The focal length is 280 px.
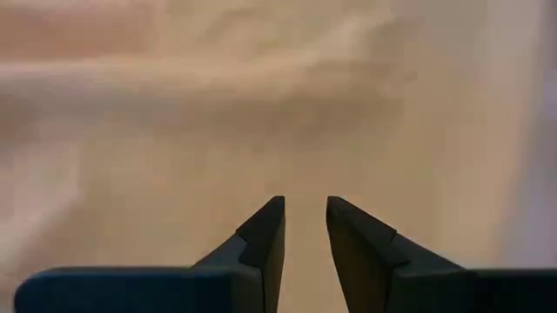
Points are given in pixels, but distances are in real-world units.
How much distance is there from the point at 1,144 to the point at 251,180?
0.139 meters

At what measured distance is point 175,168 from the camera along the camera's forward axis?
16.7 centimetres

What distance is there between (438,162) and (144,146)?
0.195 meters

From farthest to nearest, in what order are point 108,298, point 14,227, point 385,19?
1. point 385,19
2. point 14,227
3. point 108,298

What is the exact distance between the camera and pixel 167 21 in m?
0.185

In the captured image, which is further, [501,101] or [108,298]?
[501,101]

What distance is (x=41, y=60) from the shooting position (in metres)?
0.167

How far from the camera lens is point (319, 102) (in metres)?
0.192

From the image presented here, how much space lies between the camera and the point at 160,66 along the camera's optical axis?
0.584 feet

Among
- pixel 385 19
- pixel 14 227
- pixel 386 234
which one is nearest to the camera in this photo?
pixel 386 234

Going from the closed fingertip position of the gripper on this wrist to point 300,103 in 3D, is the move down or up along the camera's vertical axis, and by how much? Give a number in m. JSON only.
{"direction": "up", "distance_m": 0.057}

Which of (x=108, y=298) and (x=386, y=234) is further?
(x=386, y=234)

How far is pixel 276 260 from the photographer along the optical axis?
0.074 metres

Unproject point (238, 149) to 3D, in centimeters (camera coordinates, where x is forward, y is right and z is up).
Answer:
(17.6, -2.6, 0.6)

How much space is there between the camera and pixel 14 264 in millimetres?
143

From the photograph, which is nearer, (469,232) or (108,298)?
(108,298)

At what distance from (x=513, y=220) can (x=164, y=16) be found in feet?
0.916

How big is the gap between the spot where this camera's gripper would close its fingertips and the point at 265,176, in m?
0.069

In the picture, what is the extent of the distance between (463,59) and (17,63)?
1.004 feet

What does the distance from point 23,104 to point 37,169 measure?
0.039 metres

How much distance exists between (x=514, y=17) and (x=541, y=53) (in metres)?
0.038

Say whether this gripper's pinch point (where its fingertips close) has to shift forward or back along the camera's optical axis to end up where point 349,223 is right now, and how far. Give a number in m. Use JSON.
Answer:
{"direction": "back", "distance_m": 0.028}

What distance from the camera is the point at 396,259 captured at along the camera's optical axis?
0.061 m

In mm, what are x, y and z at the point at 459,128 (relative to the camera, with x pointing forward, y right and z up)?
(207, 132, 23)

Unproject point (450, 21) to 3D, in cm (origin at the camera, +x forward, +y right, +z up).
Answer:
(22.8, 13.9, 11.3)

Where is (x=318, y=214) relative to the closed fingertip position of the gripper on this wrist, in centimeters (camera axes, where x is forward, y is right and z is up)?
(6.6, 1.4, -1.5)

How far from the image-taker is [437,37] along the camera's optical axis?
22.1 centimetres
